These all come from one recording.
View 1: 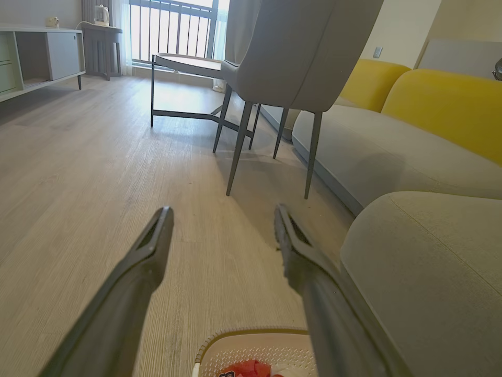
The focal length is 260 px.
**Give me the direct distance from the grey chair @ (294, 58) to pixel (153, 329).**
I'd say 918 mm.

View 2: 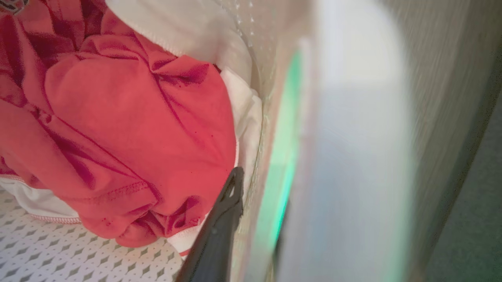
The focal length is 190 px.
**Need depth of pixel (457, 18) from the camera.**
About 139 mm.

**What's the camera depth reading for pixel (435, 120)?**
About 158 mm from the camera.

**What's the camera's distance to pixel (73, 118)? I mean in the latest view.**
Roughly 134 mm from the viewpoint.

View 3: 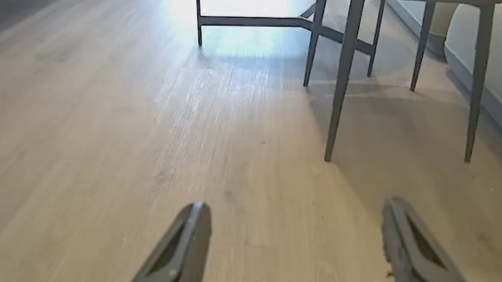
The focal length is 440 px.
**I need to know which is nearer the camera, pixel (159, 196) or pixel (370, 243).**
Should be pixel (370, 243).

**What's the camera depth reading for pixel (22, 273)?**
Maybe 820 mm.

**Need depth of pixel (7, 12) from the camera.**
Roughly 2238 mm.

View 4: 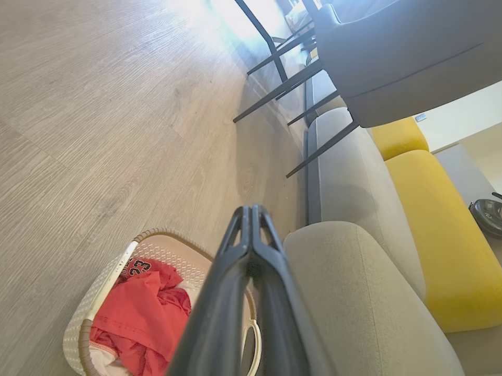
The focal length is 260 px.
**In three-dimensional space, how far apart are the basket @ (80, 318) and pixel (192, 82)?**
That's roughly 853 mm.

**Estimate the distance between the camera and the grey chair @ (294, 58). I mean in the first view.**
It's about 885 mm away.

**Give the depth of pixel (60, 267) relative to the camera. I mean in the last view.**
About 431 mm.

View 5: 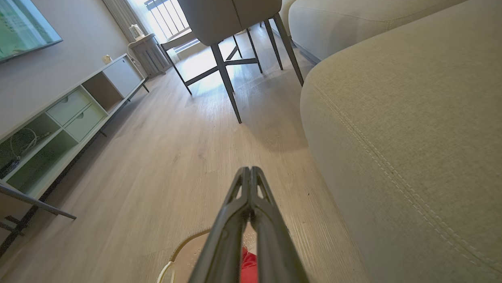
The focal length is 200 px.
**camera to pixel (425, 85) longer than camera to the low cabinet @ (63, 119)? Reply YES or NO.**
NO.

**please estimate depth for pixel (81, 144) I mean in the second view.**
That's 132 mm.

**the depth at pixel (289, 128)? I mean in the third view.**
Estimated at 1271 mm.

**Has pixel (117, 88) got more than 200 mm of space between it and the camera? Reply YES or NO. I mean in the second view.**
NO.

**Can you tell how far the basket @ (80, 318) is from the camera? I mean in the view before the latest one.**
327 mm, roughly.

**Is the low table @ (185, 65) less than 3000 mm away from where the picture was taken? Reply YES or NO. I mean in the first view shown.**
YES.

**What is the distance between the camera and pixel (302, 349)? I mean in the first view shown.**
Looks like 499 mm.

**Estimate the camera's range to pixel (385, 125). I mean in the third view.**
It's about 1280 mm away.

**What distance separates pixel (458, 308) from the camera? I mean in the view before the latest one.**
It's roughly 1212 mm from the lens.

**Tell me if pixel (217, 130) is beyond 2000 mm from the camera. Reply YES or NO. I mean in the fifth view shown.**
NO.

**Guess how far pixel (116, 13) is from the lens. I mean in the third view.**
2244 mm, roughly.

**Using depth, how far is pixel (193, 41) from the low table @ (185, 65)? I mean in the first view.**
Best guess: 2661 mm.

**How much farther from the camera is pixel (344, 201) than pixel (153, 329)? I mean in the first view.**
Pixel (344, 201) is 655 mm farther back.

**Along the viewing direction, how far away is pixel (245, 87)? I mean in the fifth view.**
Depth: 1449 mm.

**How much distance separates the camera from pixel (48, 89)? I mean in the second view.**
It's 132 mm away.

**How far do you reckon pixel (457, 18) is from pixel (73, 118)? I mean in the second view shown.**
299 mm or so.

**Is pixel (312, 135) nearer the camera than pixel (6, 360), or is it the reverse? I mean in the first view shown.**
Pixel (6, 360) is closer to the camera.

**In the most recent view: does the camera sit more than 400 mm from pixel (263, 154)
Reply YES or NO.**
YES.

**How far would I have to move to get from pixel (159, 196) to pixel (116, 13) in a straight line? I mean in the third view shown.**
Best guess: 1520 mm.

